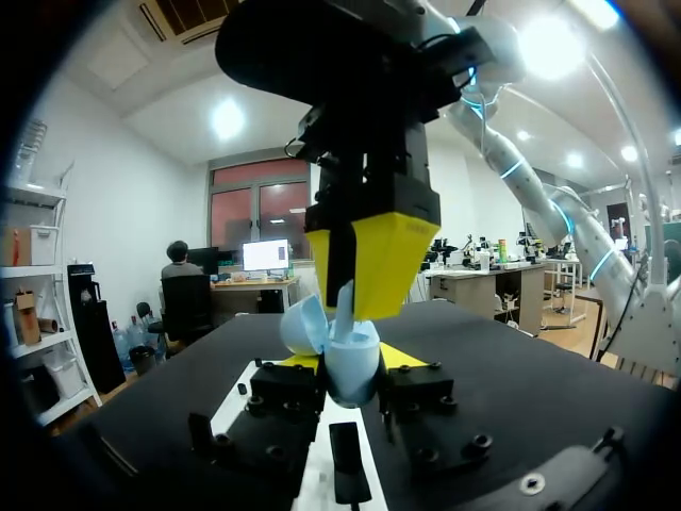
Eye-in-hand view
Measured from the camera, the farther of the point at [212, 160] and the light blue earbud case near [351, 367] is the point at [212, 160].
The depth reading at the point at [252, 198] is 2.88 meters.
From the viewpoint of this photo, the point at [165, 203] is 2.05 meters away.
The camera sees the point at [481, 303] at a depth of 1.46 meters.
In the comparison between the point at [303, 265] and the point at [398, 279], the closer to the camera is the point at [398, 279].
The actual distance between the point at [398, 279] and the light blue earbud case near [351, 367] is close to 0.04 meters.
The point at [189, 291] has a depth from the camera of 1.34 meters.
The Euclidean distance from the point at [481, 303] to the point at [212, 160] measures 3.79 meters.
